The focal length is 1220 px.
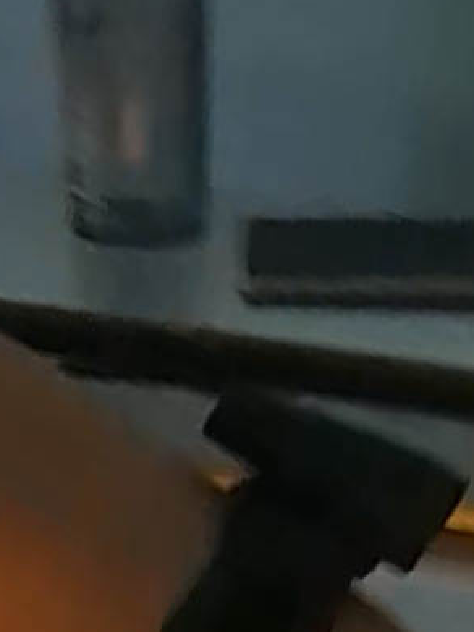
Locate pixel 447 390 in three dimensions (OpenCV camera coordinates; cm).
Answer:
(11.5, 4.1, 66.3)

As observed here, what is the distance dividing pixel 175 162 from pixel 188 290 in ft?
0.270

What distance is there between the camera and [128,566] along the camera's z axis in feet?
1.042

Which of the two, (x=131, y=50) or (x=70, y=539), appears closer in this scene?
(x=70, y=539)

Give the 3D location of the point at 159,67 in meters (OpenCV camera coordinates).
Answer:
(-0.042, -0.136, 0.682)

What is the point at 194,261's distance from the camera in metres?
0.742

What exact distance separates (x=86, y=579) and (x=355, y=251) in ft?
1.481

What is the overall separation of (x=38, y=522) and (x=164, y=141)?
42.2cm

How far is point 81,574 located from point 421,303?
42.8cm

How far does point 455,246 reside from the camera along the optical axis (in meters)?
0.717

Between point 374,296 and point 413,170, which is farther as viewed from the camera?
point 413,170

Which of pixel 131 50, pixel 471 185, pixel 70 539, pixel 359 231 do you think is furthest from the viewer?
pixel 471 185

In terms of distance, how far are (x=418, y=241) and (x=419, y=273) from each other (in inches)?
0.97

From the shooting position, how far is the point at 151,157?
0.719m

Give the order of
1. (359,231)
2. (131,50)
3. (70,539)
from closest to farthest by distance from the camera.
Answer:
(70,539), (131,50), (359,231)

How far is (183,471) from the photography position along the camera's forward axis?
0.338m

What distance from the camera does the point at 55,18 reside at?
2.263 ft

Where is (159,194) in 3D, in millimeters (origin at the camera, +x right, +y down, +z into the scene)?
(-46, -72, 733)

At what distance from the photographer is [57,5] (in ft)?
2.238

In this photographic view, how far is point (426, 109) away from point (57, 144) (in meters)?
0.286

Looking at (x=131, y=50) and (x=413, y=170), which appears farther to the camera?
(x=413, y=170)

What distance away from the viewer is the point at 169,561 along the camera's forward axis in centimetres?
31.9

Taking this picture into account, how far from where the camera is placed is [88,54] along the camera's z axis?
695 millimetres
